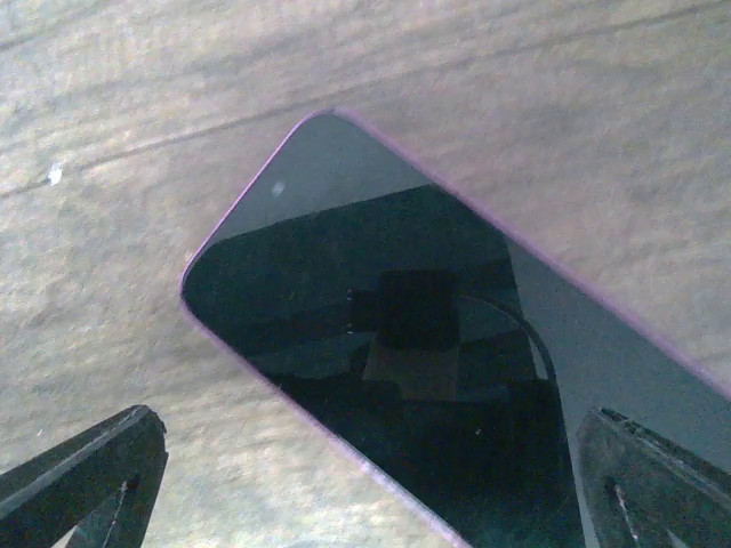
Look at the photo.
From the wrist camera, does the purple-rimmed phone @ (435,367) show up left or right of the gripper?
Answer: right
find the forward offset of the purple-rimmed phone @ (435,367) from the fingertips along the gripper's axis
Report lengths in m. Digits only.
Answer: 0.024
